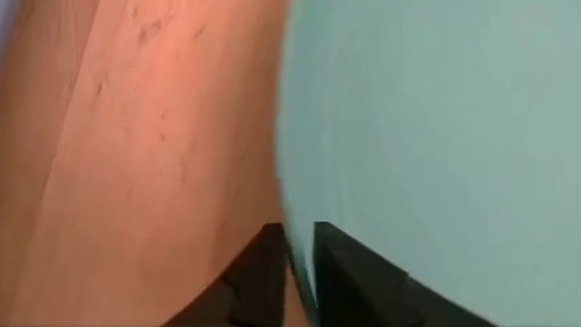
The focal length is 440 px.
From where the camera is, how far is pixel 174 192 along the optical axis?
0.12 meters

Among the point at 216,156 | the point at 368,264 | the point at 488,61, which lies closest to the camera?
the point at 368,264

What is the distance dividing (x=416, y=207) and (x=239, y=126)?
0.06 metres

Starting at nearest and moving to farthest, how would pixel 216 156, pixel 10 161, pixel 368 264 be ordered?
pixel 368 264 < pixel 10 161 < pixel 216 156

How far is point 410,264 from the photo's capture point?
0.423 ft

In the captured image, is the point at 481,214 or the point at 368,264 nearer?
the point at 368,264

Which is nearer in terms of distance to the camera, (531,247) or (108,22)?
(108,22)

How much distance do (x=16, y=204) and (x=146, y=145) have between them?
1.40 inches

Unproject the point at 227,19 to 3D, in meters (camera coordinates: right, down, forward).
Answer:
(-0.019, -0.044, 0.132)

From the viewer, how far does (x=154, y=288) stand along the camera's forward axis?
0.11 m

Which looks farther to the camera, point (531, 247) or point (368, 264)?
point (531, 247)

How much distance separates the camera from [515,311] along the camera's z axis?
0.15 meters

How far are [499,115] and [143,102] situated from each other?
0.369 feet

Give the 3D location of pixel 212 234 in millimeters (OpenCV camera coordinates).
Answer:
(-22, 20, 122)

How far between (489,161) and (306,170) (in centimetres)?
6.5

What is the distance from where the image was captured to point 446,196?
137 millimetres

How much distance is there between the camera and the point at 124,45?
0.12 metres

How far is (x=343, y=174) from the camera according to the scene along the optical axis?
123mm

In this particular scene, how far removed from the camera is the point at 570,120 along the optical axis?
0.16m

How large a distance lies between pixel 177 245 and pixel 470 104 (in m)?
0.10

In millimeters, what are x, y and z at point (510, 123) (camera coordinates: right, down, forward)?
(71, -13, 149)

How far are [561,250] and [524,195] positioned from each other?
2.4 centimetres

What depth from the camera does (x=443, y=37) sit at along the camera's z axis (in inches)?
5.61
